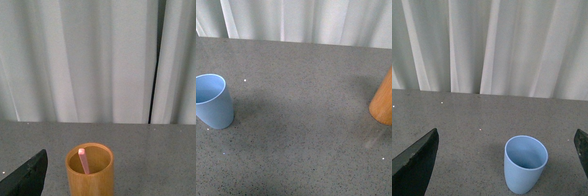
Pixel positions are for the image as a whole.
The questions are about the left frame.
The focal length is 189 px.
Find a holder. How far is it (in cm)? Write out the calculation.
Pixel: (90, 184)
Edges: (68, 183), (114, 183)
Size in pixels = 114 - 68 = 46 px
Real size ≈ 7.6 cm
Depth = focal length · real size / size in pixels = 189 · 7.6 / 46 = 31.2 cm
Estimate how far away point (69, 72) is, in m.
0.551
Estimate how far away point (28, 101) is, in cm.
62.4
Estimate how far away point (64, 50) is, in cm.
51.9
